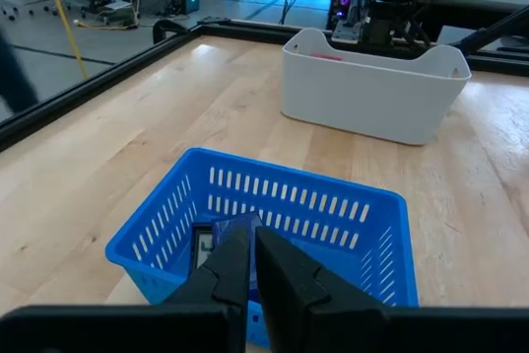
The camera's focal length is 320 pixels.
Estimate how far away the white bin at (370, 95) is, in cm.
32.7
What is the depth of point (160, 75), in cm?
53.2
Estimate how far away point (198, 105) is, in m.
0.447
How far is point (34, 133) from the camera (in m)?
0.381
